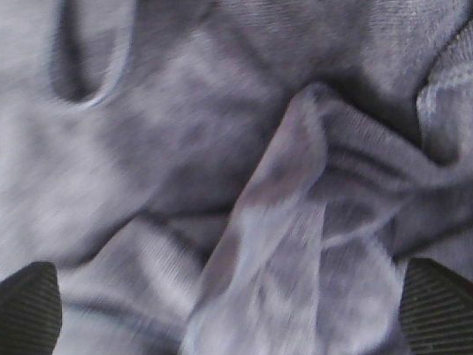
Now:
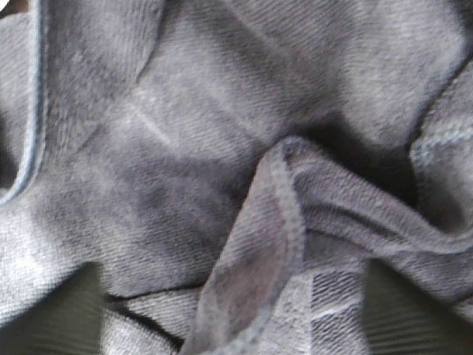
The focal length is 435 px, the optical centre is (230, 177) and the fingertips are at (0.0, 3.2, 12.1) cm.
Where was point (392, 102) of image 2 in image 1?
[406, 54]
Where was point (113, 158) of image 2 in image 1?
[166, 93]
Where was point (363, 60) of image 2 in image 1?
[384, 19]
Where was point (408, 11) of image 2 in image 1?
out of view
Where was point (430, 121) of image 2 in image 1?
[435, 71]
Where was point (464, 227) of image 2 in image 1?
[458, 161]
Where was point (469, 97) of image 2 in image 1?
[467, 49]
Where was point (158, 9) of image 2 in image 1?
out of view
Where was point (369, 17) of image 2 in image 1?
out of view
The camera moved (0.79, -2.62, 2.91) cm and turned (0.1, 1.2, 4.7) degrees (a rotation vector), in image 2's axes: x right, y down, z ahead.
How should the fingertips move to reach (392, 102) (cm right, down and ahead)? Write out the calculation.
In image 1: (406, 54)
Lens distortion: small
With the camera's turn undone = (406, 54) rotated by (-0.1, -1.2, -4.7) degrees = (385, 42)
Shift in y = 42 - 102 = -60 px
Pixels from centre = 42 - 177 = -135 px
Depth = (focal length * move down - pixels from centre * move ahead) / shift = (435 * (-2.62) - (-135) * 2.91) / (-60) = (-1139.7 - (-392.85)) / (-60) = -746.85 / (-60) = 12.4 cm
Right of the camera = (x - centre x) * depth / focal length = (392 - 230) * 12.4 / 435 = 4.6 cm
Down from the camera = (y - centre y) * depth / focal length = (102 - 177) * 12.4 / 435 = -2.1 cm
From the fingertips = (right, down, depth) - fingertips = (4.6, -2.1, 12.4) - (0.0, 3.2, 12.1) = (4.6, -5.3, 0.3) cm
Would closing now pinch that exact spot? no
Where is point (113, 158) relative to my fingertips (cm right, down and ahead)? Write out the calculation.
In image 1: (166, 93)
Lens distortion: small
With the camera's turn undone = (166, 93) rotated by (-0.1, -1.2, -4.7) degrees = (150, 99)
Shift in y = 99 - 158 = -59 px
Pixels from centre = 99 - 177 = -78 px
Depth = (focal length * move down - pixels from centre * move ahead) / shift = (435 * (-2.62) - (-78) * 2.91) / (-59) = (-1139.7 - (-226.98)) / (-59) = -912.72 / (-59) = 15.5 cm
Right of the camera = (x - centre x) * depth / focal length = (113 - 230) * 15.5 / 435 = -4.2 cm
Down from the camera = (y - centre y) * depth / focal length = (158 - 177) * 15.5 / 435 = -0.7 cm
From the fingertips = (right, down, depth) - fingertips = (-4.2, -0.7, 15.5) - (0.0, 3.2, 12.1) = (-4.2, -3.9, 3.4) cm
Would closing now pinch that exact spot? no
